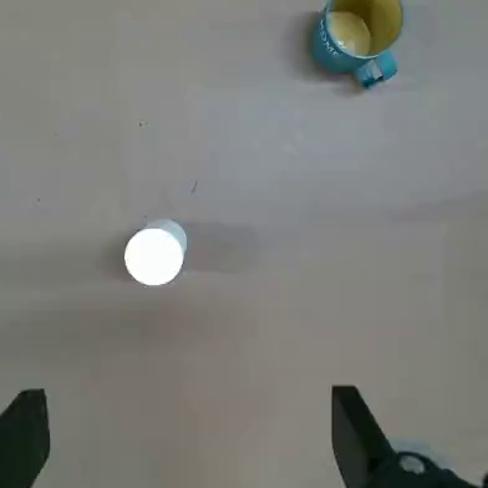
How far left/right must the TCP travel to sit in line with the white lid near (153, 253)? Left 59 mm
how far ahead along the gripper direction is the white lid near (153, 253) 323 mm
